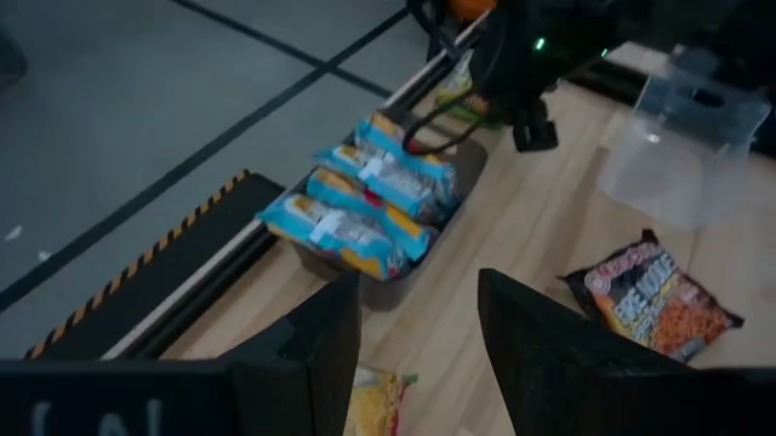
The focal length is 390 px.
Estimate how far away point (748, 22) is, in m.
0.45
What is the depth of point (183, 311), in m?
0.36
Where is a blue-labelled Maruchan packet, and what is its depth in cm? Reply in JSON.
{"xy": [332, 230], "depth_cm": 29.4}
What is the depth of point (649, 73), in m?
0.64
